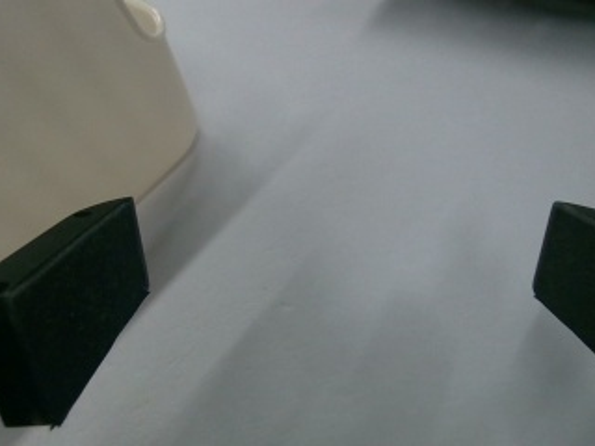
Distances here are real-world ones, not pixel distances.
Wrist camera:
If I drew a straight line from point 428,168 to point 272,173, how long would it be? -> 6.1 cm.
in the picture how much farther away point 272,173 is than point 343,264 -> 2.5 cm.
Please report the distance between the lens and point 528,49. -> 17.3 cm.
How far off is point 443,248 from whoever took this picture? -> 13.4 cm.
how far is point 207,162 from point 528,49 in real life -> 14.9 cm.
How much is the distance from point 343,264 to point 443,248? -> 3.4 cm.
Point 164,157 is how far from the camera? -> 15.8 cm.
